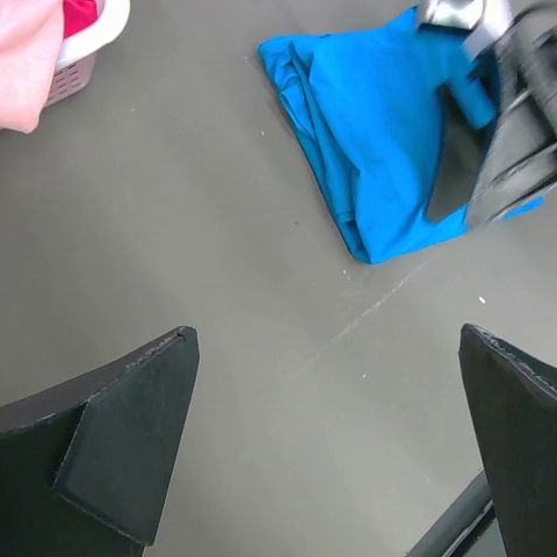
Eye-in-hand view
Q1. How far should I advance the hand so its fingertips are level with the blue cloth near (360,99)? I need it in millimetres.
A1. 298 mm

Q2. Give the horizontal offset in the image from the fingertips to the blue cloth. I need it in millimetres.
A2. Right: 28 mm

